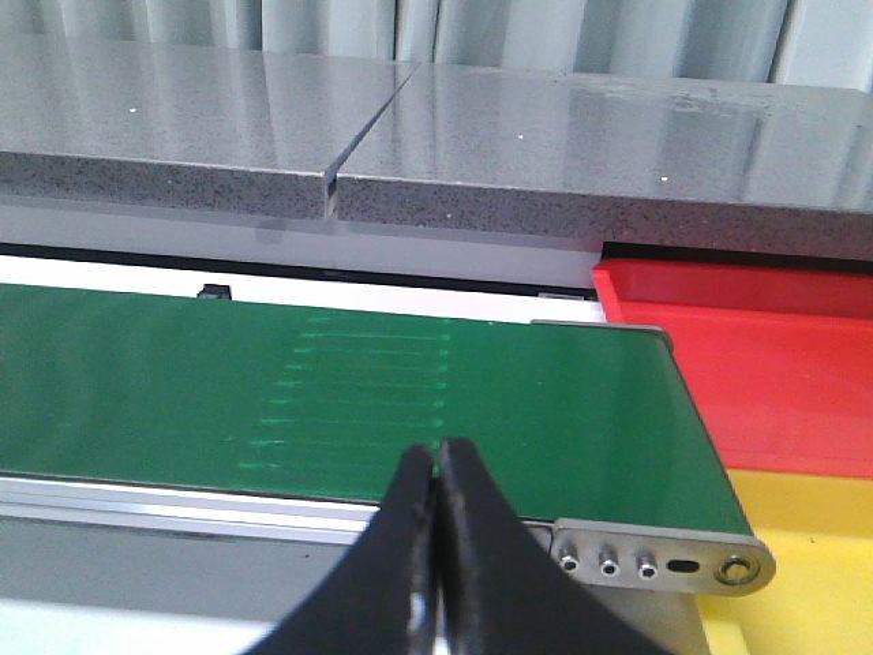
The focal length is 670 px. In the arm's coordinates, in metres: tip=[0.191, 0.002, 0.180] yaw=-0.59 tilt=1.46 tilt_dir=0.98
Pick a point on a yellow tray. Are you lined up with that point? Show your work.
Yellow tray: at (813, 519)
Where the gripper would land if lowered vertically: below the image
Gap right in the image ≈ 0.190 m
Gap up in the image ≈ 0.168 m
Image right, in the arm's axes = (cos(yaw), sin(yaw)) = (cos(-0.59), sin(-0.59)) = (0.831, -0.556)
Image up, in the arm's axes = (-sin(yaw), cos(yaw)) = (0.556, 0.831)
Move = gap right × image right + gap up × image up = 0.190 × (0.831, -0.556) + 0.168 × (0.556, 0.831) = (0.251, 0.034) m
New position = tip + move = (0.191, 0.002) + (0.251, 0.034) = (0.442, 0.036) m
Length of the move = √(0.251² + 0.034²) = 0.253 m
Lined up (within 0.02 m)? 0.253 ≥ 0.02, so no
